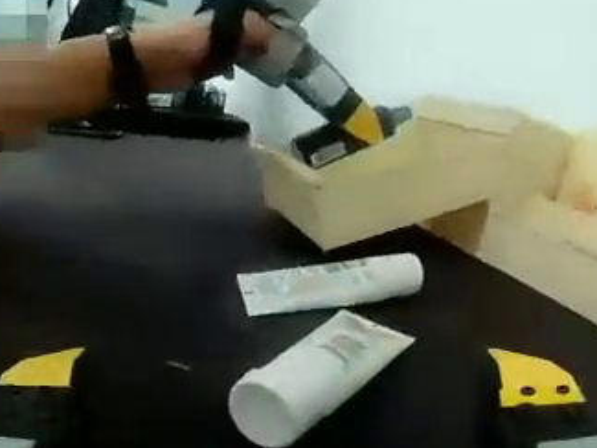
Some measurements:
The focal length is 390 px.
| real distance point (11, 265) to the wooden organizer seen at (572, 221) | 44.6 centimetres |
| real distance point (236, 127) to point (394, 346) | 137.0 centimetres |
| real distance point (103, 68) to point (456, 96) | 57.9 centimetres |
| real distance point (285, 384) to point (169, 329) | 8.1 centimetres |
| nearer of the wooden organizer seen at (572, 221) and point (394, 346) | Point (394, 346) |
